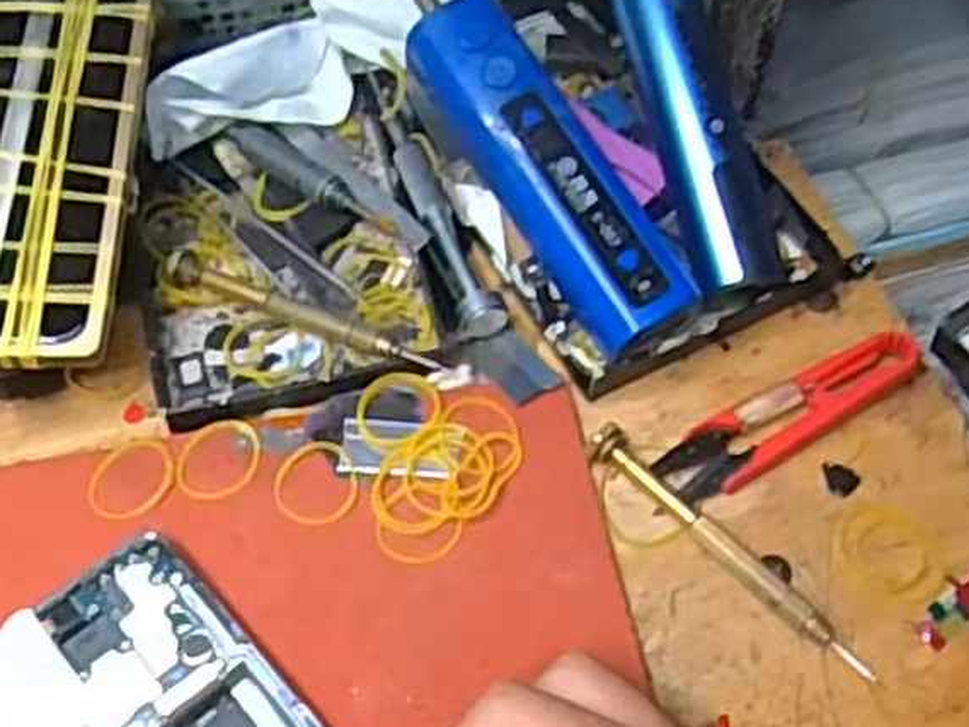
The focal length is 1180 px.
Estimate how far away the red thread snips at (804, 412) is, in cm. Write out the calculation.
Edge pixels: (672, 485), (914, 340)
True span parallel to the image plane ≈ 9.1 cm
Span in the image = √((914 − 672)² + (485 − 340)²) = 282 px
Depth = focal length × true span ÷ span in the image = 1180 × 9.1 ÷ 282 = 38.1 cm
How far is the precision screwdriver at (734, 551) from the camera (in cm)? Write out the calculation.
Edge pixels: (594, 435), (869, 682)
True span parallel to the image plane ≈ 11.2 cm
Span in the image = √((869 − 594)² + (682 − 435)²) = 370 px
Depth = focal length × true span ÷ span in the image = 1180 × 11.2 ÷ 370 = 35.7 cm
